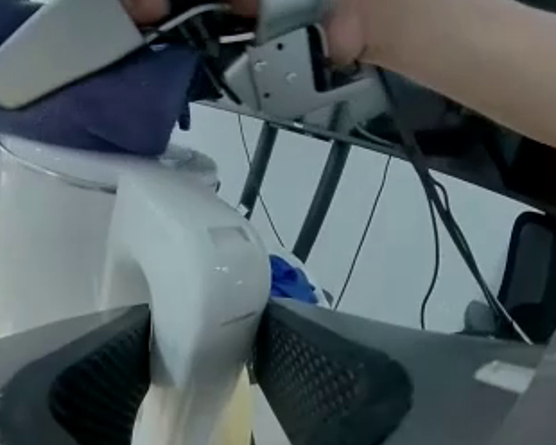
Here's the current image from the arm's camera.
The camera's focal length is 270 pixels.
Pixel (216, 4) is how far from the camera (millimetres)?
Approximately 91 millimetres
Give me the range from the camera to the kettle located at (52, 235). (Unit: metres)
Approximately 0.080 metres
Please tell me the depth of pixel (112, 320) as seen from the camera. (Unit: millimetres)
Approximately 70 millimetres
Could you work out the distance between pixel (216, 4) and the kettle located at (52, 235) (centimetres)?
Approximately 12.0 centimetres
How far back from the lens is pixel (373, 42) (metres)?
Approximately 0.136 metres
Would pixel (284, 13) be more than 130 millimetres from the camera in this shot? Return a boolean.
False
